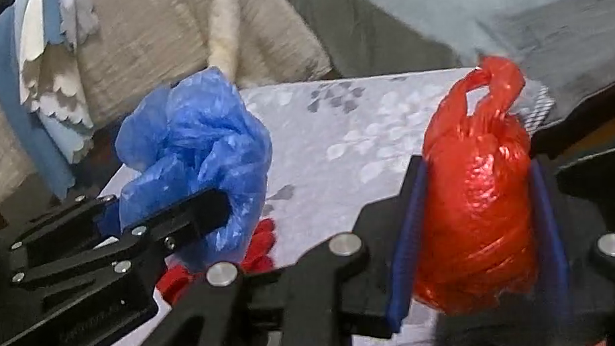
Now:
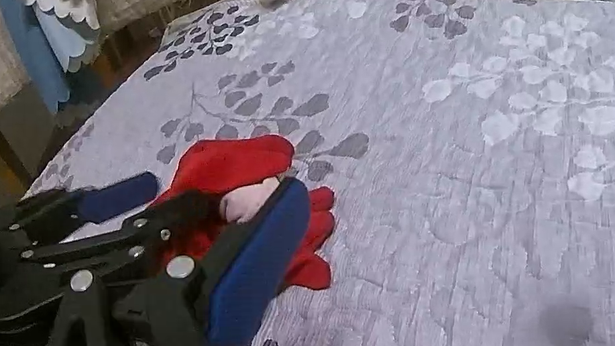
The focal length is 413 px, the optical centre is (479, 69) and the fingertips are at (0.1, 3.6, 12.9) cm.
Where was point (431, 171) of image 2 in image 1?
[330, 201]
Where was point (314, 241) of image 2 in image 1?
[262, 249]
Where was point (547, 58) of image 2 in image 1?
[408, 120]
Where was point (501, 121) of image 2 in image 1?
[372, 166]
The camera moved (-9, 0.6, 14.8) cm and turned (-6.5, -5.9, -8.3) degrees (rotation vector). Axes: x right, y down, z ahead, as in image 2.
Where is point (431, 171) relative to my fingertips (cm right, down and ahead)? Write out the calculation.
In image 1: (330, 201)
Lens distortion: too large to triangulate
Estimated depth: about 24.3 cm
Right of the camera: about -2.9 cm
Down from the camera: about 6.2 cm
From the fingertips = (right, down, depth) - fingertips = (-2.9, 6.2, 24.3) - (0.1, 3.6, 12.9) = (-3.0, 2.6, 11.4) cm
Would closing now pinch that exact spot? no
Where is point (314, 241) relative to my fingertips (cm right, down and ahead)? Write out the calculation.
In image 1: (262, 249)
Lens distortion: too large to triangulate
Estimated depth: about 19.8 cm
Right of the camera: about -9.1 cm
Down from the camera: about 9.4 cm
From the fingertips = (right, down, depth) - fingertips = (-9.1, 9.4, 19.8) - (0.1, 3.6, 12.9) = (-9.2, 5.8, 6.9) cm
Would closing now pinch that exact spot? no
